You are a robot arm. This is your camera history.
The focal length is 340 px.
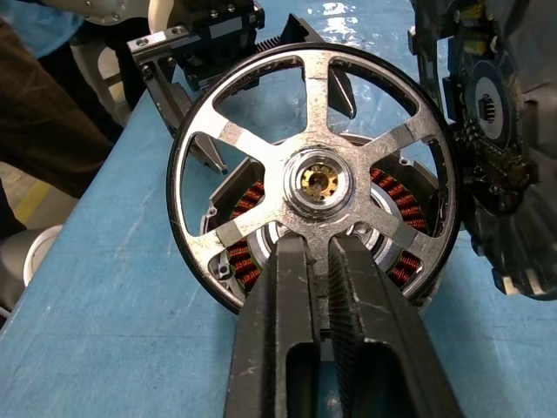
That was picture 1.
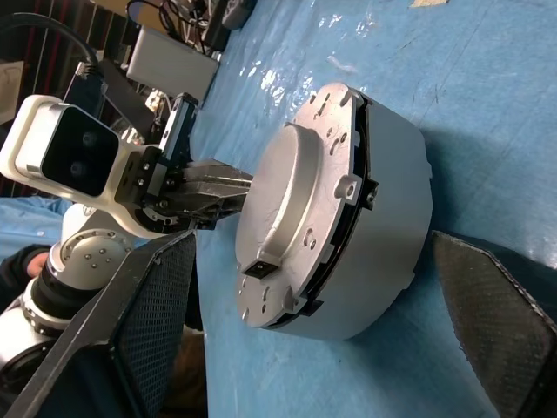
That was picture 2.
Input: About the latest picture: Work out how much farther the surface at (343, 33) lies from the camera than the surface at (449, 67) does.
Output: Roughly 9 cm
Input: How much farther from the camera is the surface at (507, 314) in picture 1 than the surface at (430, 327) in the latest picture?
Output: 4 cm
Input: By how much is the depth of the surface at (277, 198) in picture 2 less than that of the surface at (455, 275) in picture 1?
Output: 5 cm
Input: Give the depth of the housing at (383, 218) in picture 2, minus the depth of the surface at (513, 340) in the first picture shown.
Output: -4 cm
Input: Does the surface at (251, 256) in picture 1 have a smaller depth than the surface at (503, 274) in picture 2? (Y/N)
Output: N
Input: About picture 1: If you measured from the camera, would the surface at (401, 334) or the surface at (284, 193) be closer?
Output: The surface at (401, 334)
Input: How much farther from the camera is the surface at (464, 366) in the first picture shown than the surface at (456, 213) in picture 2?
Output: 2 cm
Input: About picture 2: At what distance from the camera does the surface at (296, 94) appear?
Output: Roughly 26 cm
